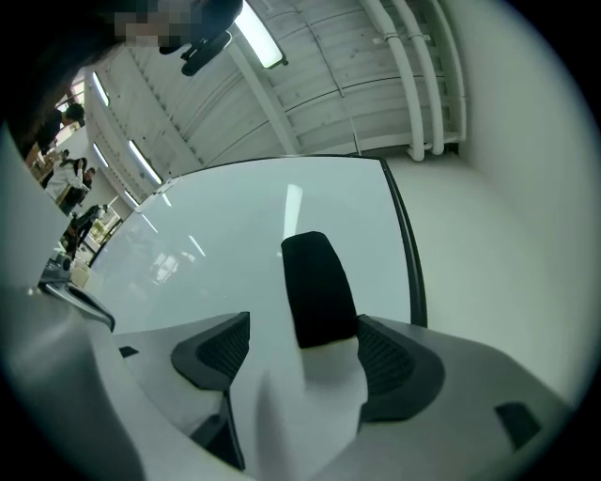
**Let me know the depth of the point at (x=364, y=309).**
136 millimetres

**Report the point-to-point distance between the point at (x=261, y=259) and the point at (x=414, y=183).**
1112 millimetres

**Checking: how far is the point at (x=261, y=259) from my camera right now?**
200 millimetres

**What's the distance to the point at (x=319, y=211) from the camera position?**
251 millimetres

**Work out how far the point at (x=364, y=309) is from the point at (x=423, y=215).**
763 millimetres

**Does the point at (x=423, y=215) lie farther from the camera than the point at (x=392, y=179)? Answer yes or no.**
Yes

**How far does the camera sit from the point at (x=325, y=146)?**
1316 millimetres

